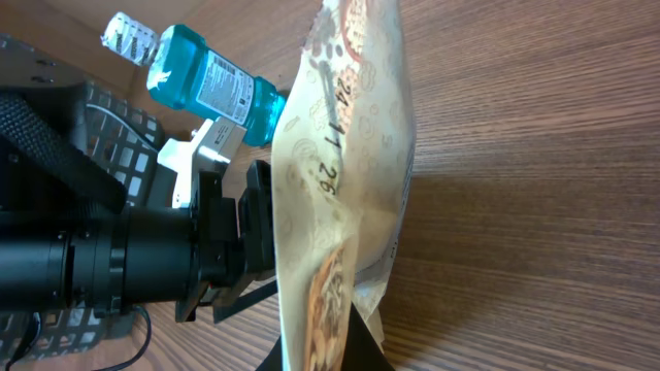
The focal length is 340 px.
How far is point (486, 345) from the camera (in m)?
0.186
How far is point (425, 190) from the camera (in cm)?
23.8
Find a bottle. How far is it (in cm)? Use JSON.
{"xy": [198, 82], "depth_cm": 30.9}
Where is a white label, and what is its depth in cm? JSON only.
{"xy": [228, 83], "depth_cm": 33.2}
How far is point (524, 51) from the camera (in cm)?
22.0
